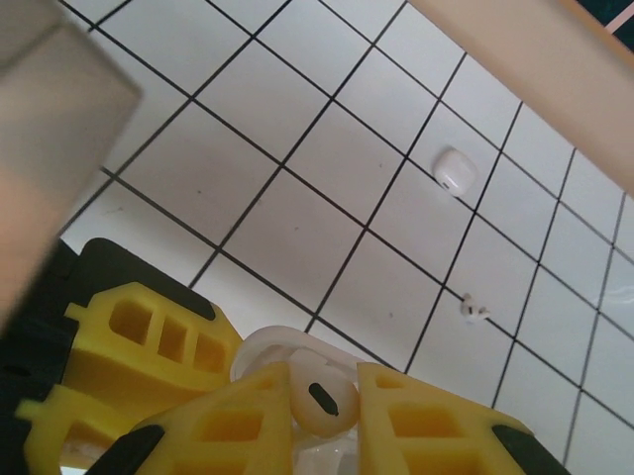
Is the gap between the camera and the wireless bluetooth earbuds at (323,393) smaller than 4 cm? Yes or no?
No
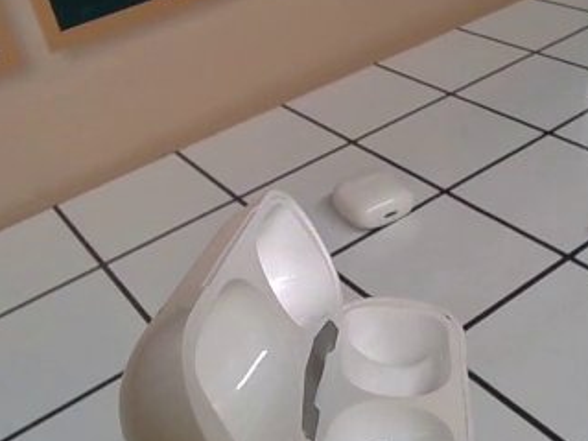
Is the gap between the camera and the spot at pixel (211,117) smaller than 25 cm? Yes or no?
No
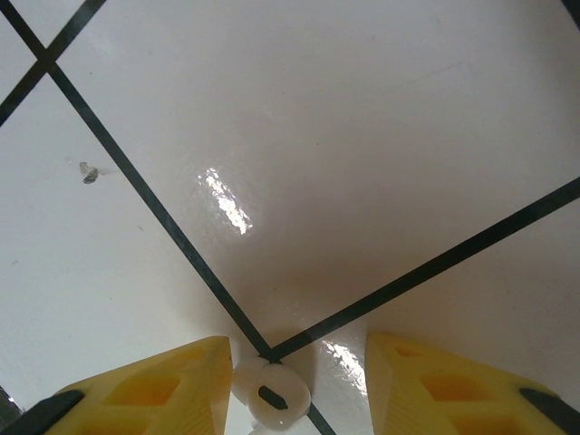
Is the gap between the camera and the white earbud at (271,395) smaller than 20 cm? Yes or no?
Yes
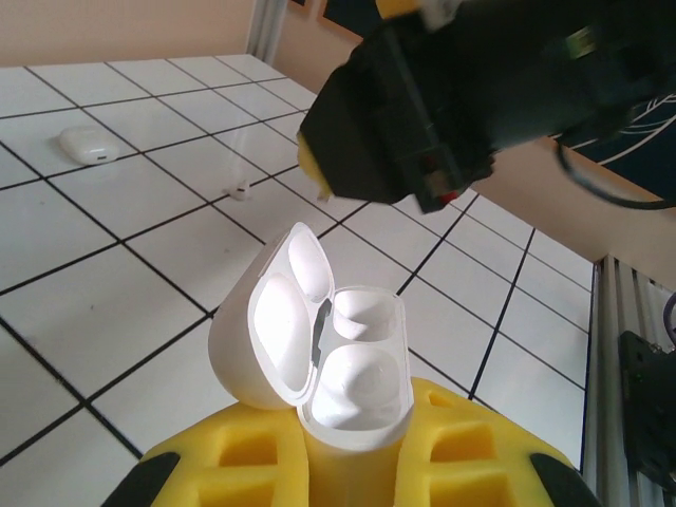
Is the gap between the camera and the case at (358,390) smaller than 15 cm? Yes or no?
Yes
